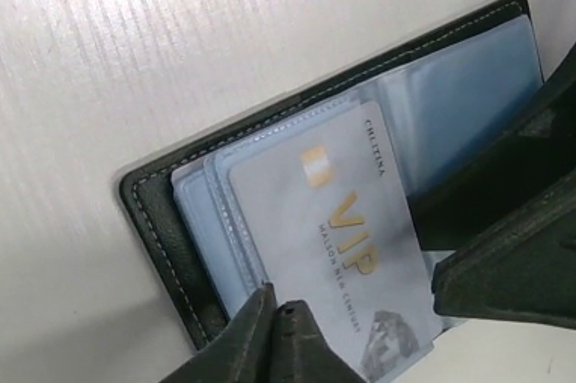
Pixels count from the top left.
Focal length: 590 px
<question>quick one: does the card holder @ 154,210 have to move left or right to line up with the gripper?</question>
<answer>right</answer>
<question>Should the robot move its gripper left or right to get away from the thin credit card @ 321,201?</question>
<answer>left</answer>
<question>Does forward motion of 5 cm put the gripper's fingertips on the near side of the point level with the thin credit card @ 321,201? True or false?</question>
<answer>false</answer>
